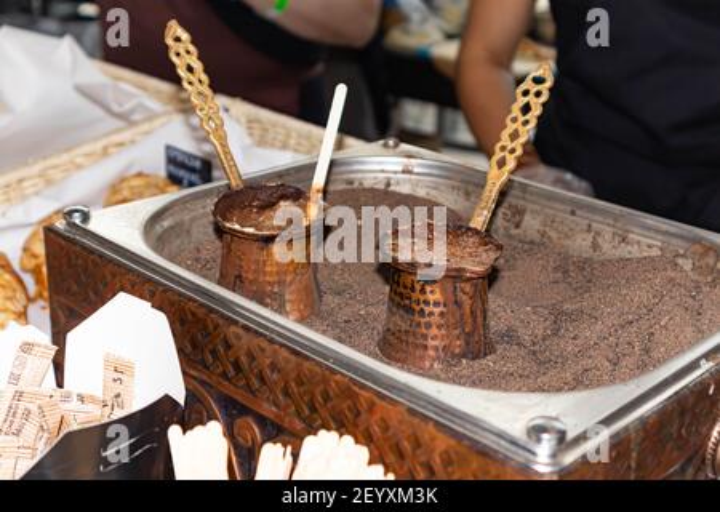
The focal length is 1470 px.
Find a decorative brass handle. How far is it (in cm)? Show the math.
Position in the image: (200, 96)
Edge pixels: (170, 21), (239, 188)
Span in the image = √((239 − 170)² + (188 − 21)²) = 181 px
Physical span ≈ 12.5 cm
Depth = focal length × physical span / span in the image = 1470 × 12.5 / 181 = 101.5 cm
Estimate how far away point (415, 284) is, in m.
0.918
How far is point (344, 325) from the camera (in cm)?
100.2
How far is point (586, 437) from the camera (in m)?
0.817
